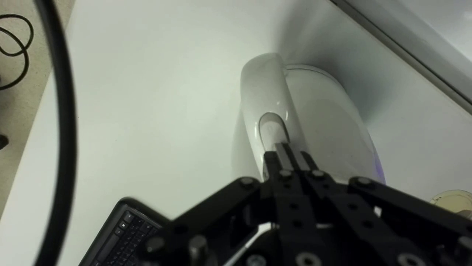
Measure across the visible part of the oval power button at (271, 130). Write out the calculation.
True size ≈ 1.8 cm
Edge pixels: (259, 134), (285, 127)
Size in the image = √((285 − 259)² + (134 − 127)²) = 27 px
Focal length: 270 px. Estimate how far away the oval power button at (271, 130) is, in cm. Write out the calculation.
Distance from the camera = focal length × true size ÷ size in the image = 270 × 1.8 ÷ 27 = 18.0 cm
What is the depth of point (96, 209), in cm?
55.6
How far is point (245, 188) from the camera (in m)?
0.116
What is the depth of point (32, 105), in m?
1.405
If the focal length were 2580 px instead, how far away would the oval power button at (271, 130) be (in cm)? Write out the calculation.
Distance from the camera = focal length × true size ÷ size in the image = 2580 × 1.8 ÷ 27 = 172.0 cm
